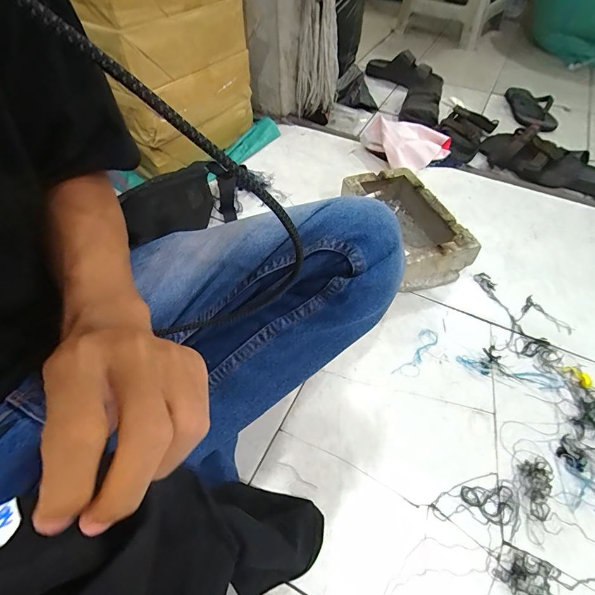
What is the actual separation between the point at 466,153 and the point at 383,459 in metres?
0.895

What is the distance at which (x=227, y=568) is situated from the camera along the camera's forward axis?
24.5 centimetres

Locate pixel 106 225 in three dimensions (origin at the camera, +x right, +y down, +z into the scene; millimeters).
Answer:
(-165, -63, 310)

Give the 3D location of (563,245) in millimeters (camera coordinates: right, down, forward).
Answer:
(463, -90, 622)

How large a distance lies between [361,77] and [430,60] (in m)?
0.551

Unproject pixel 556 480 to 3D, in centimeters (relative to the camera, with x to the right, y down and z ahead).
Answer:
(29.0, 20.5, 40.0)

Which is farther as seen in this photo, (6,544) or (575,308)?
(575,308)

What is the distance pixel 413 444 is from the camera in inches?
16.53

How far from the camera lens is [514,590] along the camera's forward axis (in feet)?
1.131

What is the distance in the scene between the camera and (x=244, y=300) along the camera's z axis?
1.012 ft

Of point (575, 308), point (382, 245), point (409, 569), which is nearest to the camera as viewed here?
point (382, 245)

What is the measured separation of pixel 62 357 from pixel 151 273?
182 mm

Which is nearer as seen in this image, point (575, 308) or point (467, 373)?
point (467, 373)

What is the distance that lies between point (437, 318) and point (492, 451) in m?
0.187

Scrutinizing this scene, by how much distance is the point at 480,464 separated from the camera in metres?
0.413

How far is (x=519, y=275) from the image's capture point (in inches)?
23.32

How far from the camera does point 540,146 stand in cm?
92.4

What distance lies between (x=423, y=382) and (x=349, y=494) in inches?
6.82

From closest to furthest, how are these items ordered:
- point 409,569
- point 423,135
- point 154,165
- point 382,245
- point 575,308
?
point 382,245, point 409,569, point 575,308, point 154,165, point 423,135

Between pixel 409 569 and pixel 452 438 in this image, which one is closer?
pixel 409 569

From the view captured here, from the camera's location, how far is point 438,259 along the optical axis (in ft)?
1.693

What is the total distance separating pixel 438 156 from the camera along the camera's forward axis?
0.799 meters

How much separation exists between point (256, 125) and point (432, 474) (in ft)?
2.540
